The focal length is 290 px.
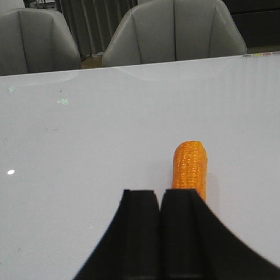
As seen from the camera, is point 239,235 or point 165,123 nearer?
point 239,235

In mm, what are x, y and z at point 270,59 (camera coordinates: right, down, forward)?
(355, -219, 766)

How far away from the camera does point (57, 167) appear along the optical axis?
45.2cm

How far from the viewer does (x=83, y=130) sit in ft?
1.783

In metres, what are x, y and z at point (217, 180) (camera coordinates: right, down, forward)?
(0.103, 0.053, 0.378)

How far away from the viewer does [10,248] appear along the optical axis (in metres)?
0.328

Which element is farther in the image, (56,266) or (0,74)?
(0,74)

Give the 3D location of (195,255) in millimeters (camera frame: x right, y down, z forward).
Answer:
(16, 32, 82)

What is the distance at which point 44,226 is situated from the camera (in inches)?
13.75

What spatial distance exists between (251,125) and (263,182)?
0.152 m

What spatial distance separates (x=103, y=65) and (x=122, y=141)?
21.20 inches

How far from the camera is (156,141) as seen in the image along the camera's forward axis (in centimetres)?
47.7

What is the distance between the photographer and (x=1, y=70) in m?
1.181

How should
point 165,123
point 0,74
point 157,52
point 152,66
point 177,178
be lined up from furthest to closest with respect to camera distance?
point 0,74 > point 157,52 > point 152,66 > point 165,123 > point 177,178

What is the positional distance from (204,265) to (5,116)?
652 millimetres

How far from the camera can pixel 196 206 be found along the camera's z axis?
10.0 cm

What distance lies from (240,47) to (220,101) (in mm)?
392

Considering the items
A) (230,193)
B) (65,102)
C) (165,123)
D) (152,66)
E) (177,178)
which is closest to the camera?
(177,178)

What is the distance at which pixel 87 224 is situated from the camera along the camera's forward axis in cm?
34.2

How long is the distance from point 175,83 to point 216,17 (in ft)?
1.171

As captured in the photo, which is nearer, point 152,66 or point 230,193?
point 230,193

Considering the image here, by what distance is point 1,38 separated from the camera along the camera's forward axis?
115.8 centimetres

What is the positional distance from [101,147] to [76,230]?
17.4cm
